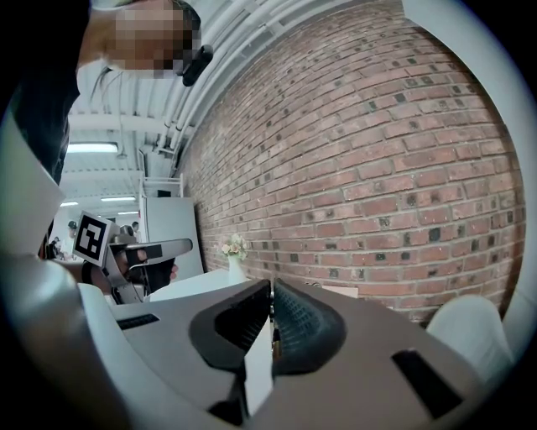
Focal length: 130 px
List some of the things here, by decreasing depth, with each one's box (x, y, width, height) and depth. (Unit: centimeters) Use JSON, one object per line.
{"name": "white cabinet", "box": [140, 197, 63, 84], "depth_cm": 107.4}
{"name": "white flower vase", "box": [228, 255, 20, 30], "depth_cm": 67.4}
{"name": "flower bouquet", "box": [221, 233, 27, 27], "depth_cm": 65.3}

